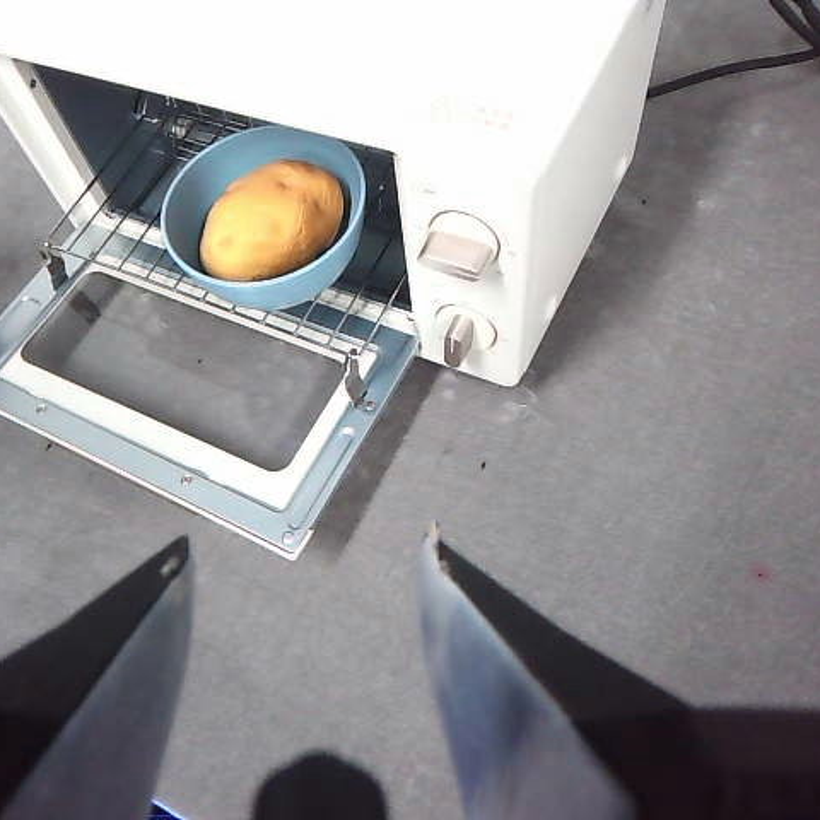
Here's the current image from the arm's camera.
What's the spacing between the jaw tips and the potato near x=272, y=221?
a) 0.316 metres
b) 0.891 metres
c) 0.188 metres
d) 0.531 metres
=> a
